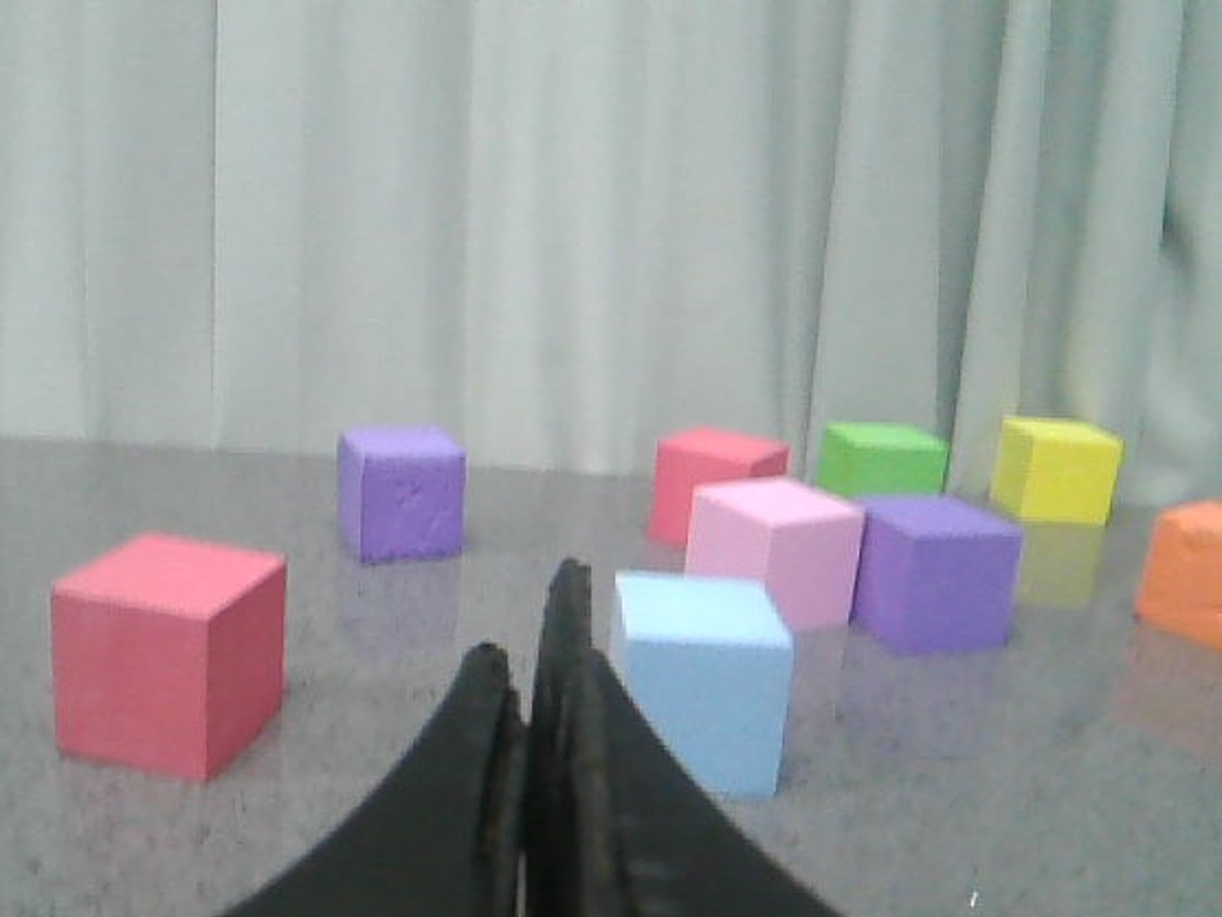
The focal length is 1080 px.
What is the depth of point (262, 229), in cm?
76.4
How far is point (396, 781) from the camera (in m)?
0.091
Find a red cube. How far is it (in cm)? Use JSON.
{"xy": [172, 625], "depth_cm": 36.2}
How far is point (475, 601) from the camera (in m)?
0.549
